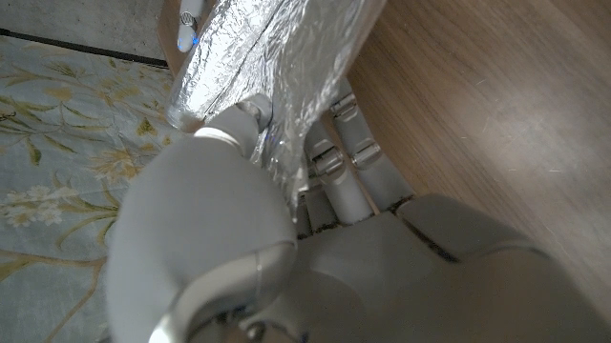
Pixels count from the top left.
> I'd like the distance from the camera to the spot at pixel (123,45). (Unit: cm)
About 70.9 centimeters.
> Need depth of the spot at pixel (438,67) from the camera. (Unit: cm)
About 26.6 centimeters.
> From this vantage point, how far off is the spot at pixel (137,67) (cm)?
About 65.6 centimeters.
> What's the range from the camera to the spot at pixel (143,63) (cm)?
About 68.1 centimeters.
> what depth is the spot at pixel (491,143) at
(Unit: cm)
About 24.2 centimeters.
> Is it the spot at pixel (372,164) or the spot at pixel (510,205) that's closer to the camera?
The spot at pixel (372,164).
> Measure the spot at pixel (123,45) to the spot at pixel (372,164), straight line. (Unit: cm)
About 95.7 centimeters.
